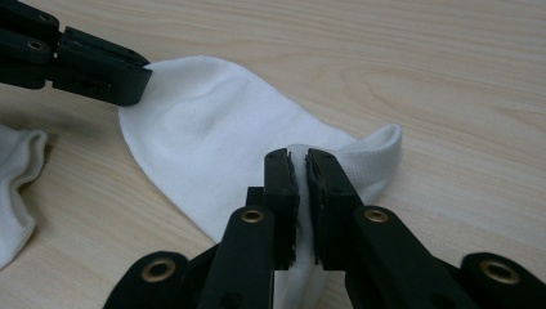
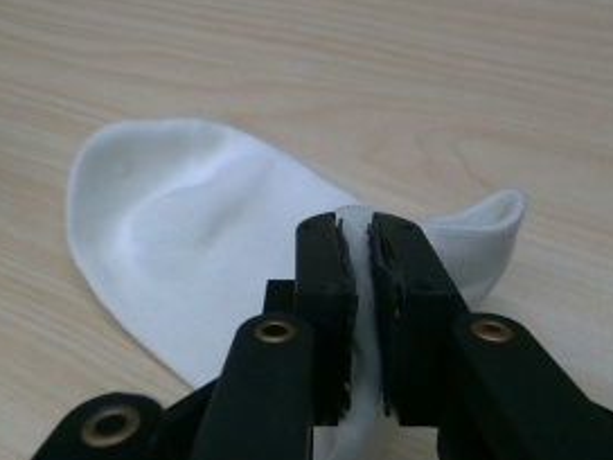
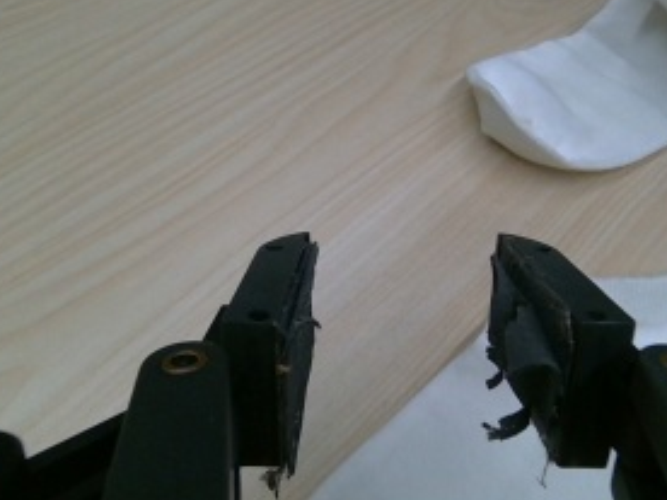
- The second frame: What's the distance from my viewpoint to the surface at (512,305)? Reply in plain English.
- That's 15.0 cm.
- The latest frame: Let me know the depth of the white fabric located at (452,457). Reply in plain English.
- 14.9 cm, roughly.
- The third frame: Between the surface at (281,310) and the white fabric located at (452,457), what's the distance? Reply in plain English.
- It comes to 9.8 cm.
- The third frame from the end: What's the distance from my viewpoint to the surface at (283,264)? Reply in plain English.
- The camera is 7.7 cm from the surface at (283,264).
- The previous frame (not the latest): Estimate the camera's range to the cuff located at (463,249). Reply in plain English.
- About 10.2 cm.
